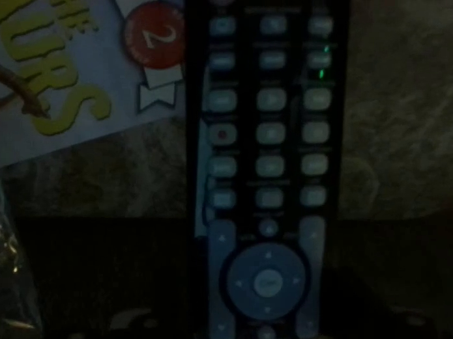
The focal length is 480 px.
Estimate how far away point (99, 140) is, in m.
0.208
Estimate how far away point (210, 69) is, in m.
0.137
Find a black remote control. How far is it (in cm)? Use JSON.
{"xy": [268, 40], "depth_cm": 13.6}
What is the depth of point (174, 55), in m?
0.177
